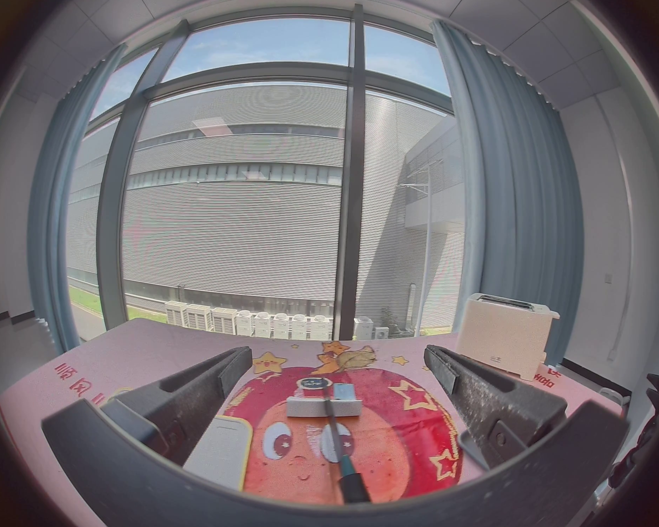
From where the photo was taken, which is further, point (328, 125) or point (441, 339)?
point (328, 125)

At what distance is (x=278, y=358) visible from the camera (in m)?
0.40

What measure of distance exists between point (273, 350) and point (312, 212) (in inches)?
23.05

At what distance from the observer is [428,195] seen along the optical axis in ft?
2.71

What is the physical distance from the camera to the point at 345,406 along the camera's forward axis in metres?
0.25

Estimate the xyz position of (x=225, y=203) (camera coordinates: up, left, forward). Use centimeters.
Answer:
(28.3, 49.1, 77.7)

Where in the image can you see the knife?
(339,449)

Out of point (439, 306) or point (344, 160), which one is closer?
point (344, 160)

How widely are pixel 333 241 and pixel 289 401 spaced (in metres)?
0.66

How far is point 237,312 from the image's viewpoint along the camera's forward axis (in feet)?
2.70

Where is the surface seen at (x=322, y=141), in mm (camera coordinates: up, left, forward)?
(582, 32, 780)

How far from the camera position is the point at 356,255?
770 mm

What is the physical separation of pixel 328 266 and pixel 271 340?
437mm

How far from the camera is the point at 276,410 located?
0.813 ft

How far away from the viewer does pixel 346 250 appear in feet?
2.51

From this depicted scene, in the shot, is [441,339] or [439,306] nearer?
[441,339]

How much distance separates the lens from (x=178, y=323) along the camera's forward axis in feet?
2.66

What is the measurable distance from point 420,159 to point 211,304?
1.29 m
